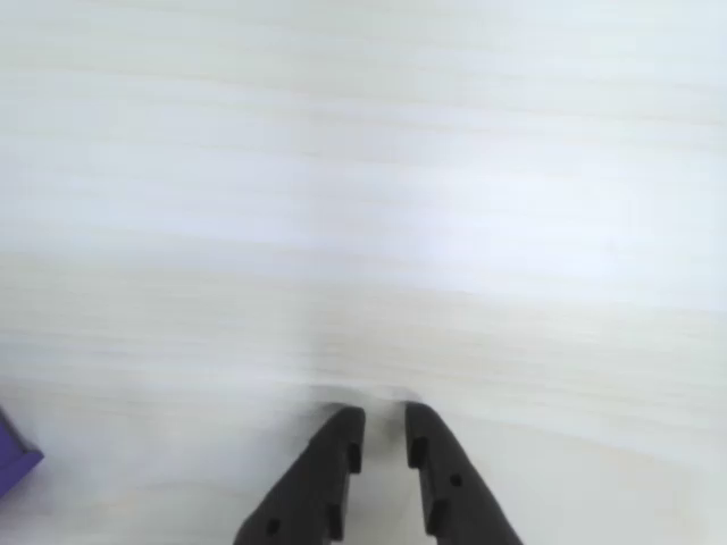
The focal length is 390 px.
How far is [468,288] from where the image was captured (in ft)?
0.384

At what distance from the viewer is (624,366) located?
11.8cm

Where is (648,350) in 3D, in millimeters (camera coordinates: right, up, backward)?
(94, -16, -117)

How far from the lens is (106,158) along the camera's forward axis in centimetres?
12.2

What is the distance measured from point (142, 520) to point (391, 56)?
0.534 feet

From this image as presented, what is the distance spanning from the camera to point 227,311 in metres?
0.121

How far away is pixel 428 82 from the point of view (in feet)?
0.387

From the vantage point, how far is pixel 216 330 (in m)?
0.121

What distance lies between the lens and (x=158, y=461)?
0.403 feet

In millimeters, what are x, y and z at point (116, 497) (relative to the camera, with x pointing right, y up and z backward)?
(-68, -63, -124)

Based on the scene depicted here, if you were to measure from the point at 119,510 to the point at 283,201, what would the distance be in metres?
0.110

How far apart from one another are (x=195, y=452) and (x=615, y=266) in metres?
0.138

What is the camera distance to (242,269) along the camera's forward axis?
121 mm

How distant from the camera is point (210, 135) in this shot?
0.120 meters

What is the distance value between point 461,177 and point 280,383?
0.083 metres

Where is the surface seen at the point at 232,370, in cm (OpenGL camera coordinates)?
(-3.1, -2.2, -12.1)

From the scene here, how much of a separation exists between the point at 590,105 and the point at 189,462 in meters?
0.162

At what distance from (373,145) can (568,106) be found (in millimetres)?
58
